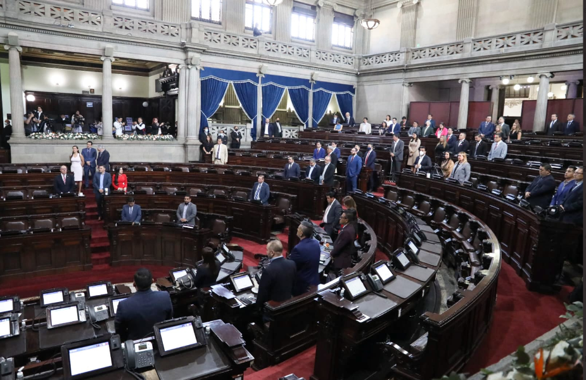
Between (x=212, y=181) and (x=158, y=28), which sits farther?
(x=158, y=28)

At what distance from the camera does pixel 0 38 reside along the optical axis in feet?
40.1

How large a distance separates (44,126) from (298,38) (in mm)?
11688

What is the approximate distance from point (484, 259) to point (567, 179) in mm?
2395

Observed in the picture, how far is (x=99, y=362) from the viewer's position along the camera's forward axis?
2.47 m

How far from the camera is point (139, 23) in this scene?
1429 cm

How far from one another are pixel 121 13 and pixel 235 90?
5.19m

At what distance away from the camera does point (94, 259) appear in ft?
26.0

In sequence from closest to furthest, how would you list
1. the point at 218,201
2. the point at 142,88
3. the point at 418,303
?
the point at 418,303
the point at 218,201
the point at 142,88

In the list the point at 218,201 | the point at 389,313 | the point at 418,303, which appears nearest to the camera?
the point at 389,313

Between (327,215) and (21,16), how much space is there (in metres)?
12.0

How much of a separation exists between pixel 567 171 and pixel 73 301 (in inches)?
257

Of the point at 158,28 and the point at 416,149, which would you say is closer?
the point at 416,149

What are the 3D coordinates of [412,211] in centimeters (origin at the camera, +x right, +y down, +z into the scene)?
(229, 41, 762)

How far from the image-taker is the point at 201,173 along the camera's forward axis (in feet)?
37.8

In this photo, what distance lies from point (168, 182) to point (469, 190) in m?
7.37

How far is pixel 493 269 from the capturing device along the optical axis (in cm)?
392

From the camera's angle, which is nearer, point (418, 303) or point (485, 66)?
point (418, 303)

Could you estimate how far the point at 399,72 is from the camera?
1898 cm

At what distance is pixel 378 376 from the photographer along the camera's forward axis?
3.55 m

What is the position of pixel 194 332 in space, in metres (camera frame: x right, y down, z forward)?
(-0.71, 1.03, 2.86)

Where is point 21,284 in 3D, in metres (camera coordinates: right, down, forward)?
(-4.70, 1.64, 6.89)

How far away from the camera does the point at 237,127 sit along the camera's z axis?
17078 mm
